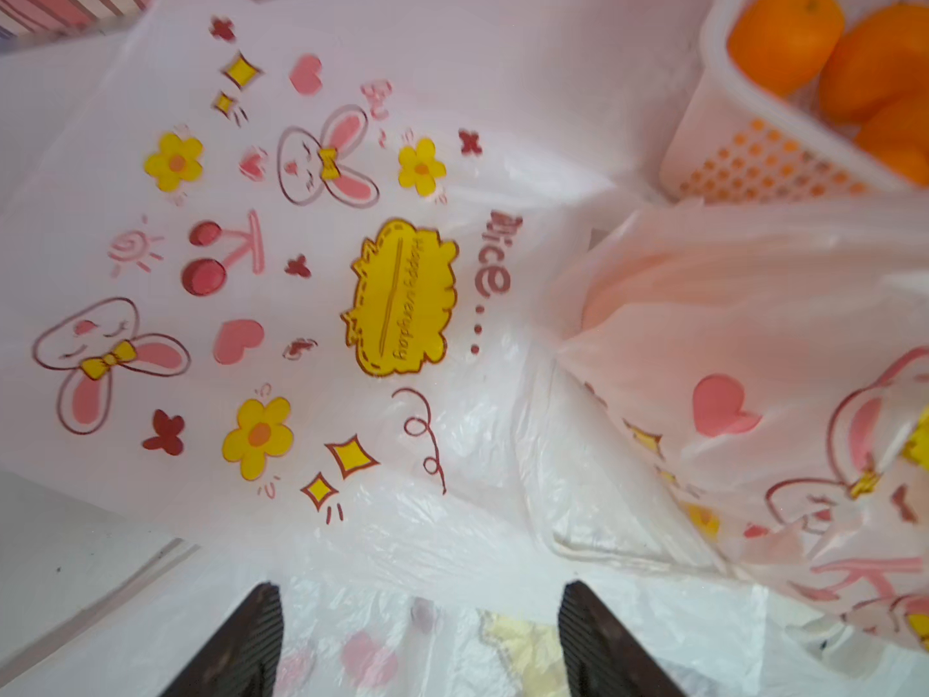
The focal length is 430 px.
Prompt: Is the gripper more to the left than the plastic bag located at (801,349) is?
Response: yes

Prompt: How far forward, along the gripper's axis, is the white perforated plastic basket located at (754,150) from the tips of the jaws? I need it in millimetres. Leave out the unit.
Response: 220

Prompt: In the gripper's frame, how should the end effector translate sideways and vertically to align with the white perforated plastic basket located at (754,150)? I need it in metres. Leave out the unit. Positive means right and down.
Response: [0.199, -0.079]

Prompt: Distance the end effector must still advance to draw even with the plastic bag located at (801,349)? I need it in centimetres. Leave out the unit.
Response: 9.1

